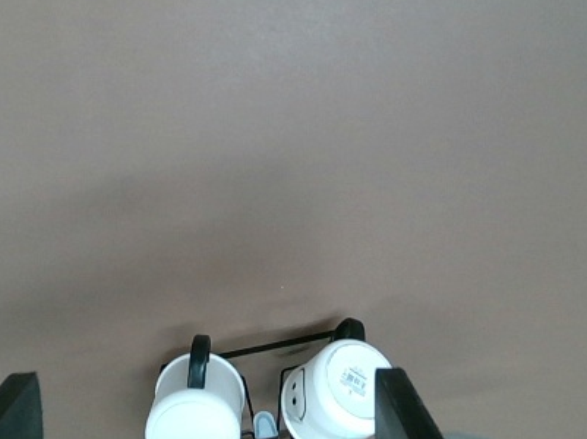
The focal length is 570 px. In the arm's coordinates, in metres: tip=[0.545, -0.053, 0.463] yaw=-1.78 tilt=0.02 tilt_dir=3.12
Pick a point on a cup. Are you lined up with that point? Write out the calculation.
Cup: at (192, 426)
Where the gripper would land: (231, 170)
Gap right in the picture ≈ -0.037 m
Gap up in the picture ≈ -0.214 m
Picture right, in the arm's axes = (cos(yaw), sin(yaw)) = (cos(-1.78), sin(-1.78)) = (-0.208, -0.978)
Picture up, in the arm's axes = (-sin(yaw), cos(yaw)) = (0.978, -0.208)
Move = gap right * picture right + gap up * picture up = -0.037 * (-0.208, -0.978) + (-0.214) * (0.978, -0.208) = (-0.202, 0.081) m
Target = tip + move = (0.545, -0.053) + (-0.202, 0.081) = (0.343, 0.028) m
Distance to move = sqrt((-0.202)^2 + 0.081^2) = 0.218 m
Lined up (within 0.02 m)? 0.218 >= 0.02, so no
